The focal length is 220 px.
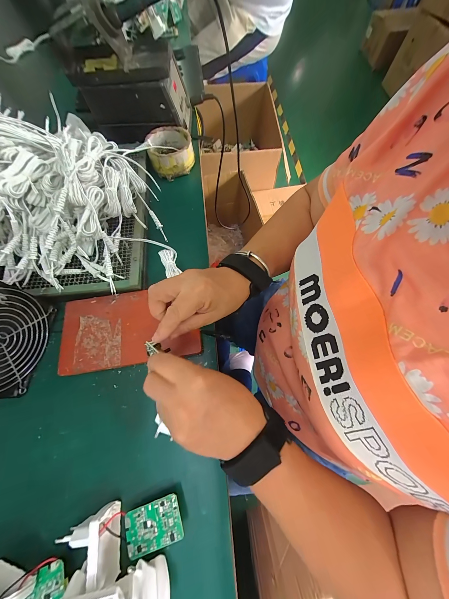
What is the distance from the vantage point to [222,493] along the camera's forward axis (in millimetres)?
227

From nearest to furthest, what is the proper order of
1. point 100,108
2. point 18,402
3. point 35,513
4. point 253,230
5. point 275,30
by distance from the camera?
point 35,513, point 18,402, point 100,108, point 253,230, point 275,30

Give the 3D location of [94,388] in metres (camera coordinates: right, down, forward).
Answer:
(-0.163, 0.112, 0.271)

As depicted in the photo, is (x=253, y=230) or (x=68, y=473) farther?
(x=253, y=230)

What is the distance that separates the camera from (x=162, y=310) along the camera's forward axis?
223 millimetres

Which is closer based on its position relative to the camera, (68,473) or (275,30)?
(68,473)

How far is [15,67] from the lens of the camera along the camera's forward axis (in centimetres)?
64.8

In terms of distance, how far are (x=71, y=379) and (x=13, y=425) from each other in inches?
3.04

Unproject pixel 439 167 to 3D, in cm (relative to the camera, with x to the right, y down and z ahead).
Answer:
(14.3, -8.8, 14.4)

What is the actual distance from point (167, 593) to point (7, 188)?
44.8 cm

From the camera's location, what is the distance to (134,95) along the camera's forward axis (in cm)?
35.9

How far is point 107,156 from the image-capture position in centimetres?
32.7

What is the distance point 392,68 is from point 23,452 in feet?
10.016

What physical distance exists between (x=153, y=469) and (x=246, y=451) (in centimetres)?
13.9

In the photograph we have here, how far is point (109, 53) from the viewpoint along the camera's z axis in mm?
341

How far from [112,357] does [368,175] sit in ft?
1.110

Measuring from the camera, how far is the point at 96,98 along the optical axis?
13.89 inches

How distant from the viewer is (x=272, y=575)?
1.527ft

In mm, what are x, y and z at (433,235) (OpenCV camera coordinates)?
(140, -43, 144)

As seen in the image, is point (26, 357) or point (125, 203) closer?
point (26, 357)

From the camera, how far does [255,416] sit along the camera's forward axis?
18.2 centimetres

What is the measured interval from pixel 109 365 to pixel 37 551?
18.0 centimetres

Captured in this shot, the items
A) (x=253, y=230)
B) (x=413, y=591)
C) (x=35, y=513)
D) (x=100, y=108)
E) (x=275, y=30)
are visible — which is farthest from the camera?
(x=275, y=30)
